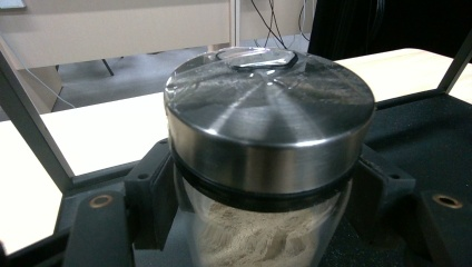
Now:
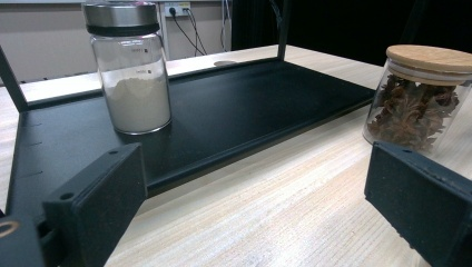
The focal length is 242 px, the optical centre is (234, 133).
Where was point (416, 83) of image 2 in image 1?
out of view
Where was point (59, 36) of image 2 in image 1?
[135, 15]
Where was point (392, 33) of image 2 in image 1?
out of view
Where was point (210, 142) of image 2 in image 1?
out of view
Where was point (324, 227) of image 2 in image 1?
out of view
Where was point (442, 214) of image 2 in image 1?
on the gripper
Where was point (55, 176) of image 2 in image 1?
out of view
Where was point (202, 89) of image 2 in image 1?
hidden
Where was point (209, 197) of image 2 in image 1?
out of view
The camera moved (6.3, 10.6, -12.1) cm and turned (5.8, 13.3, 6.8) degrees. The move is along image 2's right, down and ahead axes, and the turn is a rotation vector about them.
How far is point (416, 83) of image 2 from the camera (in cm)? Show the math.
Match in image 1: out of view, so can't triangulate
Estimated depth: about 19.8 cm
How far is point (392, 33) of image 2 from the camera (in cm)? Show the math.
Match in image 1: out of view, so can't triangulate
Estimated depth: about 77.7 cm
